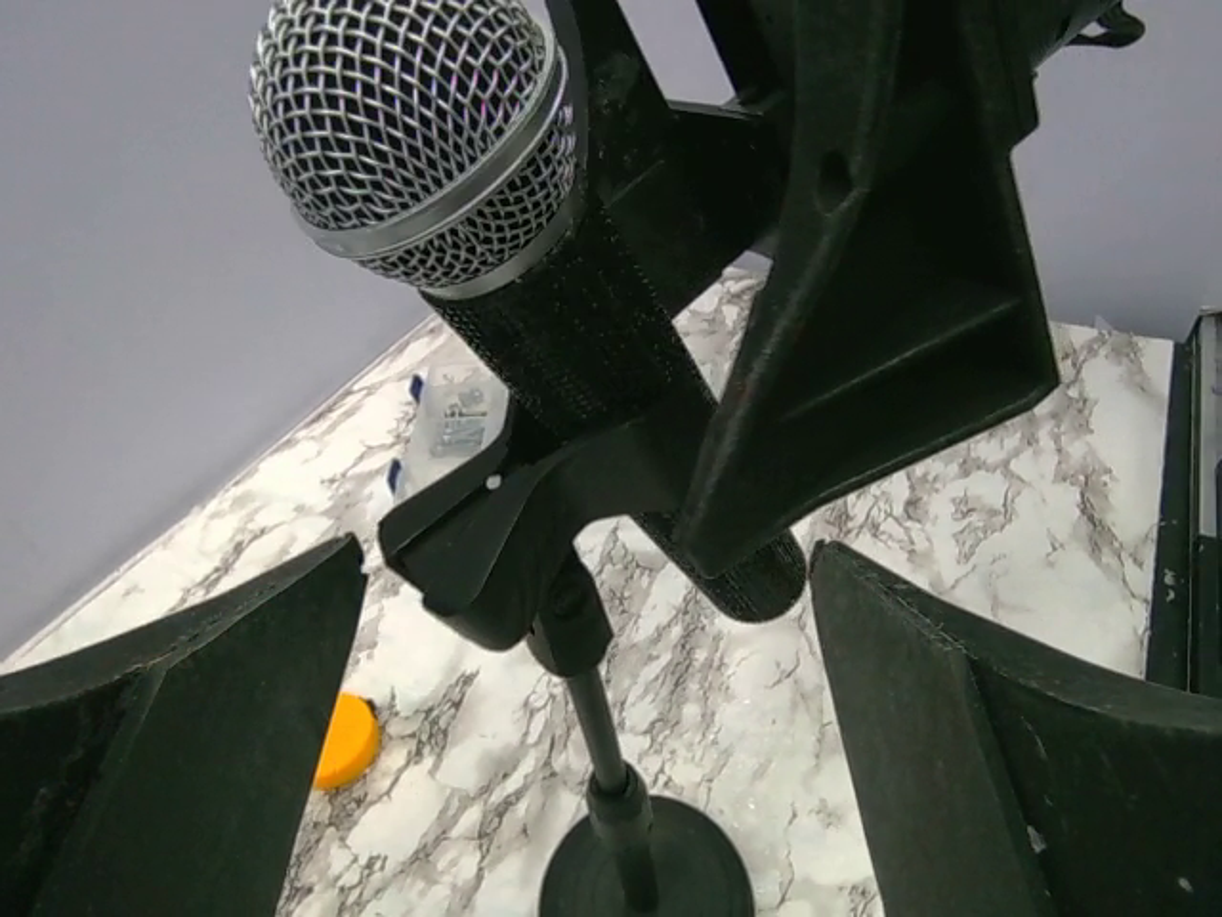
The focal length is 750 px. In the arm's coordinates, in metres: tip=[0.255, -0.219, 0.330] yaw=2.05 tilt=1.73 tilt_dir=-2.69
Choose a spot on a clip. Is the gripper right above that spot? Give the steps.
Clip: at (487, 554)
Where the gripper would land: below the image
Error right in the image ≈ -0.021 m
Error up in the image ≈ 0.009 m
Image right, in the arm's axes = (cos(yaw), sin(yaw)) = (cos(2.05), sin(2.05)) = (-0.461, 0.887)
Image up, in the arm's axes = (-sin(yaw), cos(yaw)) = (-0.887, -0.461)
Move = error right × image right + error up × image up = -0.021 × (-0.461, 0.887) + 0.009 × (-0.887, -0.461) = (0.002, -0.023) m
Target = tip + move = (0.255, -0.219) + (0.002, -0.023) = (0.257, -0.242) m
Distance to move = √(0.002² + (-0.023)²) = 0.023 m
Lined up (within 0.02 m)? 0.023 ≥ 0.02, so no
